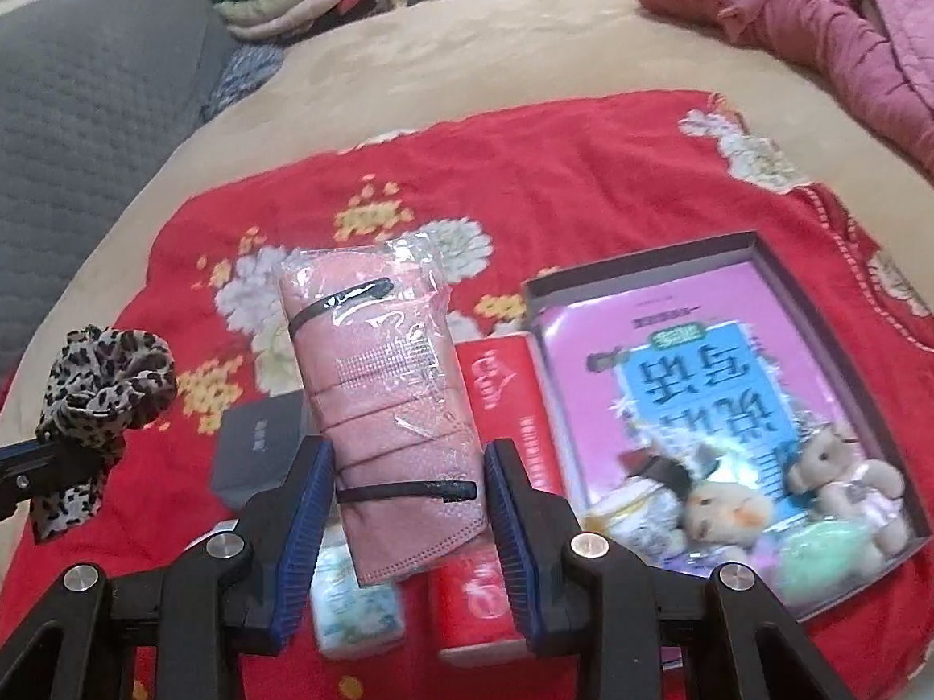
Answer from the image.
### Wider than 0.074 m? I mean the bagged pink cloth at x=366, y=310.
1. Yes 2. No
2

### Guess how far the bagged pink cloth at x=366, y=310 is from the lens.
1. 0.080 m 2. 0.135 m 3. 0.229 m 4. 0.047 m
2

